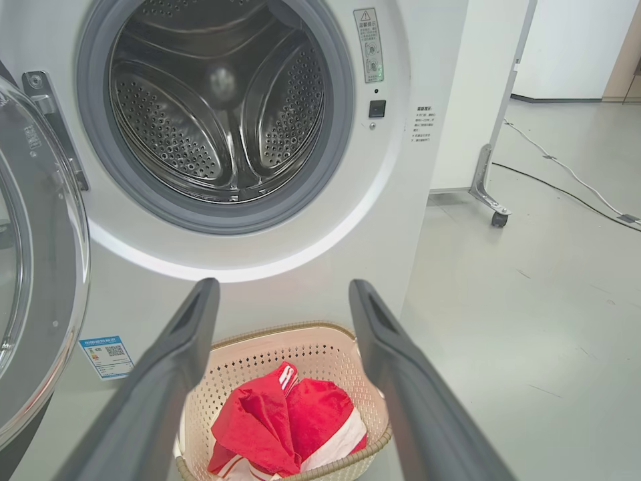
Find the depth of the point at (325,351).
54.6cm.

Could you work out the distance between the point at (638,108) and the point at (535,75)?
94.3cm.

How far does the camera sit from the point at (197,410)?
45.3cm.

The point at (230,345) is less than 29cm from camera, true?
No.

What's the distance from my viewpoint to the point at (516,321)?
76.2cm.

